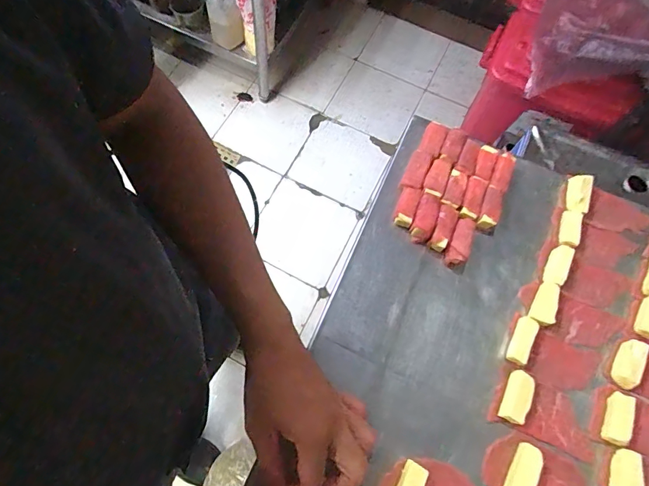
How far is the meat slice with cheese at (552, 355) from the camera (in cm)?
43.2
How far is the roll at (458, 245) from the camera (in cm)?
47.9
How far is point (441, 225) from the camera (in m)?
0.472
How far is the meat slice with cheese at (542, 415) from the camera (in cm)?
41.7
